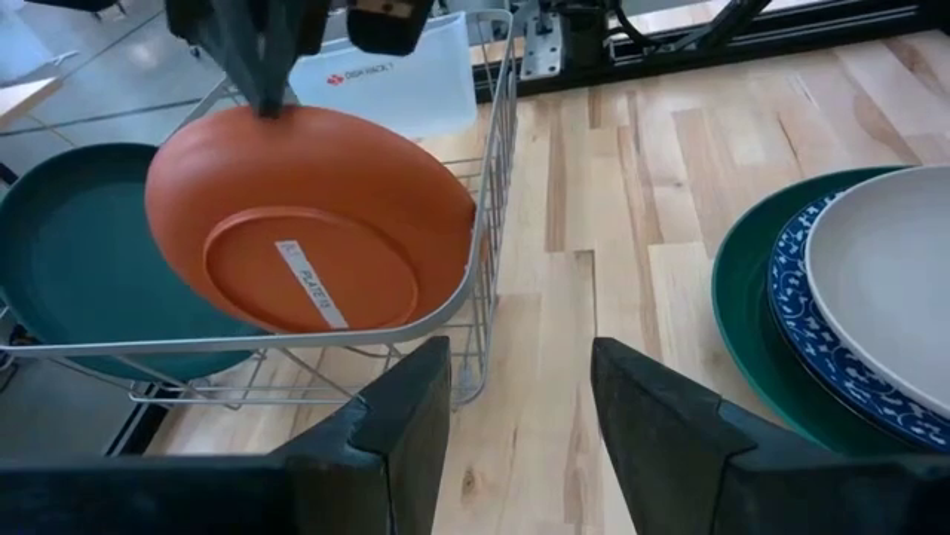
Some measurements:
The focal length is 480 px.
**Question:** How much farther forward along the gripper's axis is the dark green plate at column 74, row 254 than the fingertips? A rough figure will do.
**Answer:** 22 centimetres

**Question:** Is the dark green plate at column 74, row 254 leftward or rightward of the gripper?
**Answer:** left

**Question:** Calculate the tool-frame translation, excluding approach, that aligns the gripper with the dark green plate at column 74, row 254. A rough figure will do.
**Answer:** 30 centimetres left, then 5 centimetres down

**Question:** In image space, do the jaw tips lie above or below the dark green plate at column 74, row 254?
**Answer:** below

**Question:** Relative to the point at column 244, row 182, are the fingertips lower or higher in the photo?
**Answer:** lower

